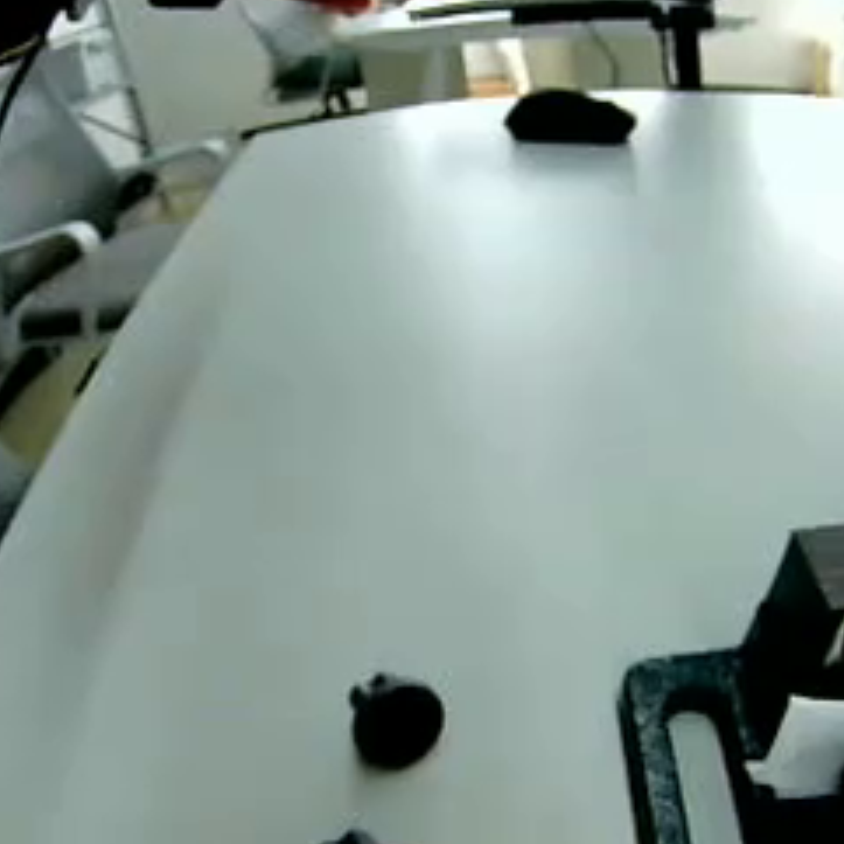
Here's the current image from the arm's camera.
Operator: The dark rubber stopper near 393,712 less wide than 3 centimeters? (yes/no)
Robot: yes
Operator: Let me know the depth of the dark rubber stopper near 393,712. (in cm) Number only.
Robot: 14.0
